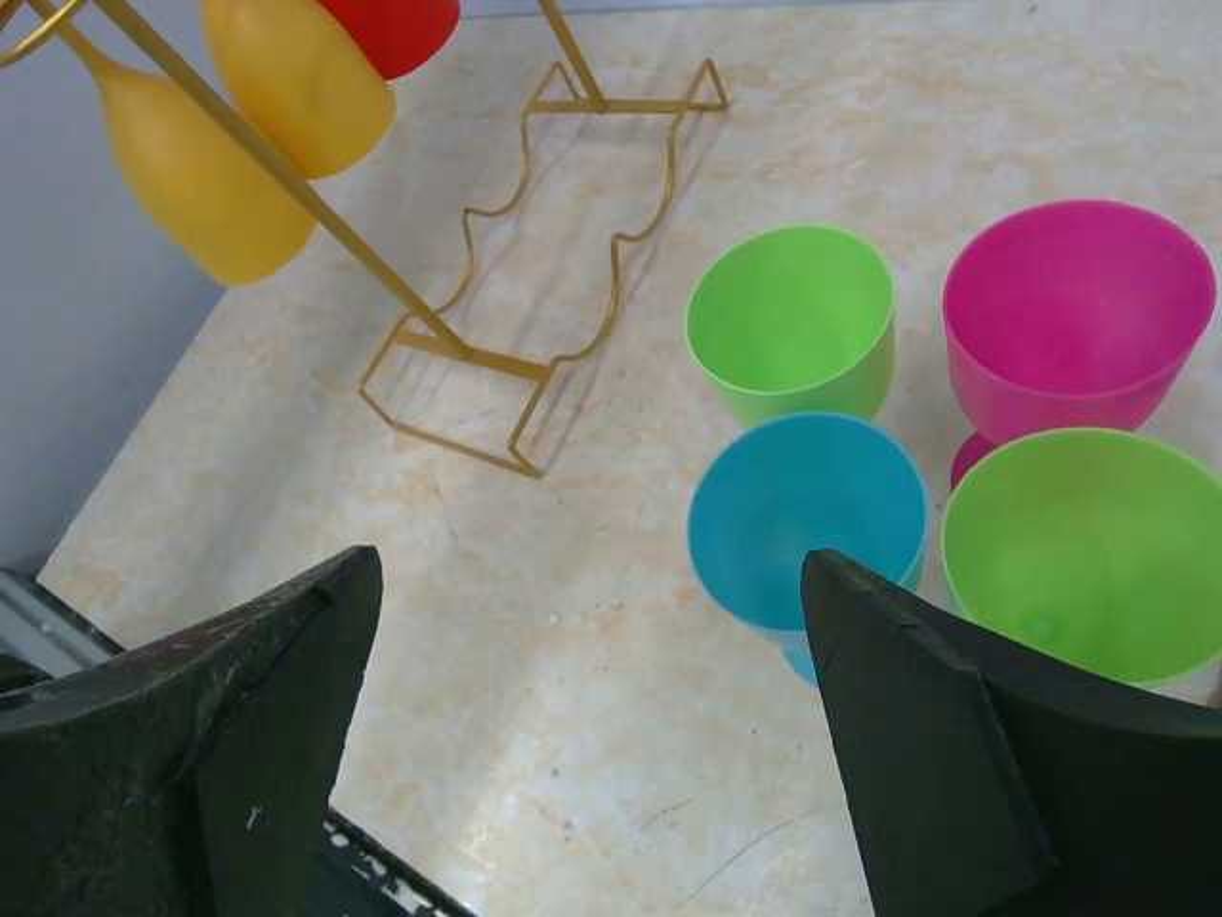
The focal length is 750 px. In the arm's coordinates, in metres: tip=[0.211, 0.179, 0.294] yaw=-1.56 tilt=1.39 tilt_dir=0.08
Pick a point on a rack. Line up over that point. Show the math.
Rack: at (447, 344)
Spot straight below the gripper: (801, 755)
Gap right in the image ~ -0.193 m
Gap up in the image ~ 0.263 m
Image right, in the arm's axes = (cos(yaw), sin(yaw)) = (cos(-1.56), sin(-1.56)) = (0.011, -1.000)
Image up, in the arm's axes = (-sin(yaw), cos(yaw)) = (1.000, 0.011)
Move = gap right * image right + gap up * image up = -0.193 * (0.011, -1.000) + 0.263 * (1.000, 0.011) = (0.261, 0.196) m
New position = tip + move = (0.211, 0.179) + (0.261, 0.196) = (0.472, 0.375) m
Length of the move = sqrt(0.261**2 + 0.196**2) = 0.326 m
Lined up to begin with (within 0.02 m)? 0.326 >= 0.02, so no
